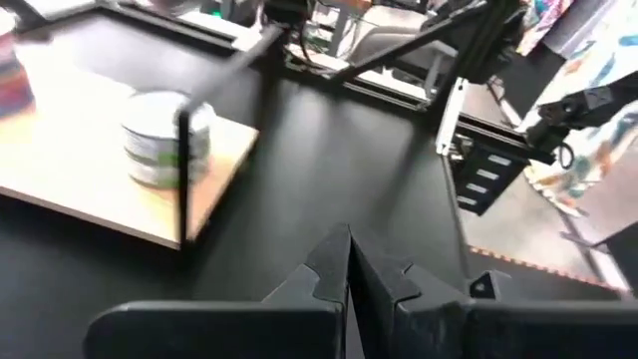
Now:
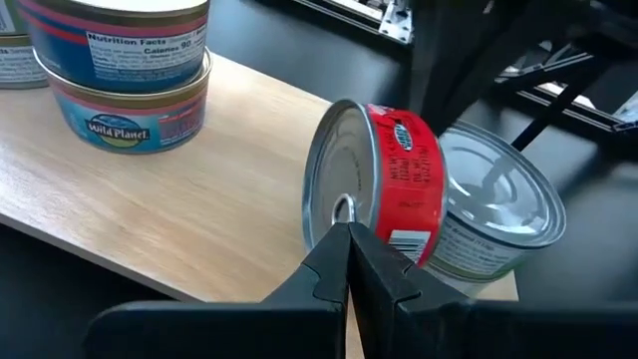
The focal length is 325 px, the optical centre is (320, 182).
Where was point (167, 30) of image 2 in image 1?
out of view
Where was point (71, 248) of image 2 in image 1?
out of view
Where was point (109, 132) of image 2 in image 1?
out of view
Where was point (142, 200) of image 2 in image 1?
out of view
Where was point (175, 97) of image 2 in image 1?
out of view
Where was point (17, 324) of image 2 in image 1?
out of view
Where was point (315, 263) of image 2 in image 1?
on the gripper
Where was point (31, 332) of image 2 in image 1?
out of view
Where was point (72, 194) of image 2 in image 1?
out of view
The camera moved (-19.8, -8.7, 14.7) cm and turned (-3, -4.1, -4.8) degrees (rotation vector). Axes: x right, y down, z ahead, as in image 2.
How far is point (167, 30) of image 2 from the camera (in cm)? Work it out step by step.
Same point in image 1: out of view, so can't triangulate
Depth by eye ≈ 13.1 cm
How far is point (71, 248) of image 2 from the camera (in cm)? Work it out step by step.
Same point in image 1: out of view, so can't triangulate
Depth by eye ≈ 14.3 cm
